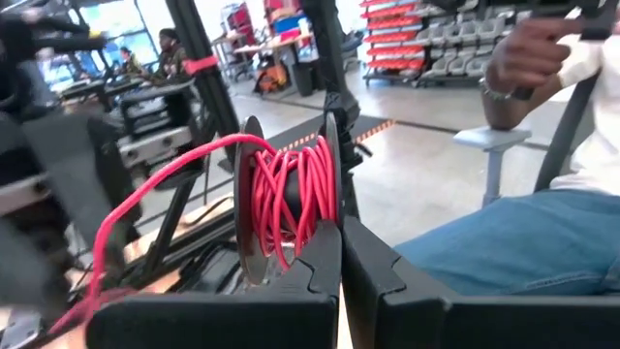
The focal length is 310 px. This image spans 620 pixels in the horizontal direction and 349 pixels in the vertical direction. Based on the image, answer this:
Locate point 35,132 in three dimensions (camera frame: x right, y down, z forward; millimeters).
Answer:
(-120, -20, 134)

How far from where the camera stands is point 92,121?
149 mm

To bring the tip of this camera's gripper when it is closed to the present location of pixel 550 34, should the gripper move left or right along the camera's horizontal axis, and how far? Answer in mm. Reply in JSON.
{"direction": "right", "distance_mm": 233}

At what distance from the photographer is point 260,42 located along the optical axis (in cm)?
533.3

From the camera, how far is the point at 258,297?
0.115 feet

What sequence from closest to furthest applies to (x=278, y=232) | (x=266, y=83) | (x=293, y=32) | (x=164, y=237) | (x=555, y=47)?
1. (x=278, y=232)
2. (x=555, y=47)
3. (x=164, y=237)
4. (x=293, y=32)
5. (x=266, y=83)

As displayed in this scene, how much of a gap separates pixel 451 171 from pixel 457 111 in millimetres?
1091

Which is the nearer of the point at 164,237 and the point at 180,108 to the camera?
the point at 180,108

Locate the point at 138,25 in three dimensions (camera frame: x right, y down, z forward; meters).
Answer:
(-2.440, -2.124, 4.347)

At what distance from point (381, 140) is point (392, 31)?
6.100 feet

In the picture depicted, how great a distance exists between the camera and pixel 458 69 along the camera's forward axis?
3325mm

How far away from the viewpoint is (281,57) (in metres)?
5.194

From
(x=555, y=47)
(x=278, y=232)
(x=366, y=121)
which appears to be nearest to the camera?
(x=278, y=232)

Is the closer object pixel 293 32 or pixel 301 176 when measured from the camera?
pixel 301 176

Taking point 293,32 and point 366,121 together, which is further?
point 293,32

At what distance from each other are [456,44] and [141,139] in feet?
12.676

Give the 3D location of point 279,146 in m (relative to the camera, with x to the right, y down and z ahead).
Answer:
(-0.341, -0.317, 3.237)

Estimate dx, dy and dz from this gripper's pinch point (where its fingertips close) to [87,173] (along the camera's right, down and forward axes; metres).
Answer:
(-0.114, -0.021, 0.034)

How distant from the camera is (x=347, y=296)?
8.9 cm

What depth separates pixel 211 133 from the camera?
55.9 cm

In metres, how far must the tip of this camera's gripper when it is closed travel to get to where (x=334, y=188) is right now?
0.016

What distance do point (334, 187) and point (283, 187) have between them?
0.071ft

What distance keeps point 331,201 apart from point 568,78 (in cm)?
82.5

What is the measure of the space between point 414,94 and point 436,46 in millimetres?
585

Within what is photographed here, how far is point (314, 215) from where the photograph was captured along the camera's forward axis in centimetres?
11.6

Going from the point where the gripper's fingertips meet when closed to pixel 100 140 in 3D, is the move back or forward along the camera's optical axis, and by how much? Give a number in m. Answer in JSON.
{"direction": "forward", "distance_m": 0.042}

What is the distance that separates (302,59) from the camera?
4.789 m
